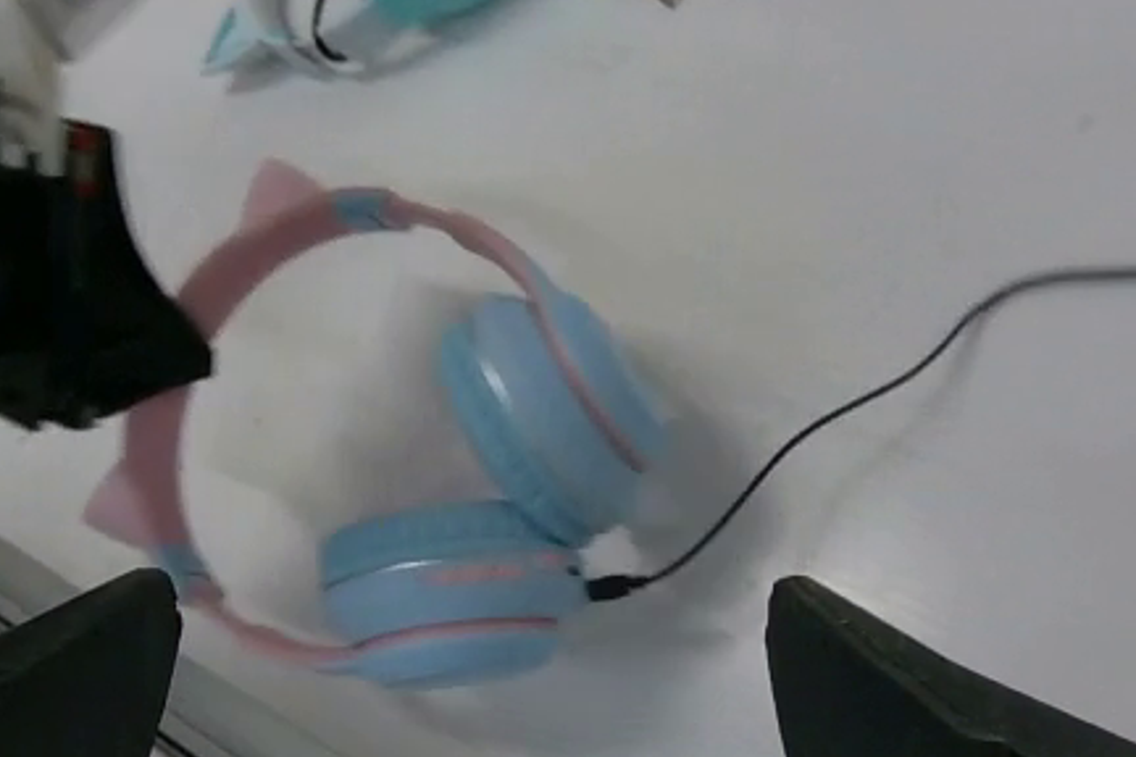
The image puts the pink headband at a depth of 40.2 centimetres.
From the image, the width of the blue ear cup @ 450,569 is estimated at 5.6 centimetres.
Measured end to end, the blue ear cup @ 450,569 is approximately 8.5 centimetres.
The pink cat ear @ 282,187 appears at a camera distance of 41.5 centimetres.
